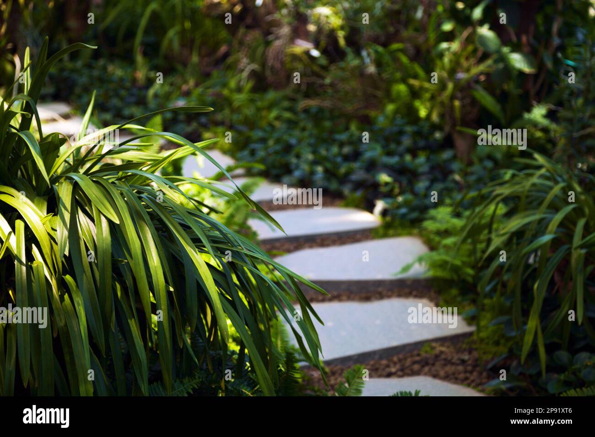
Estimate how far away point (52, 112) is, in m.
5.48
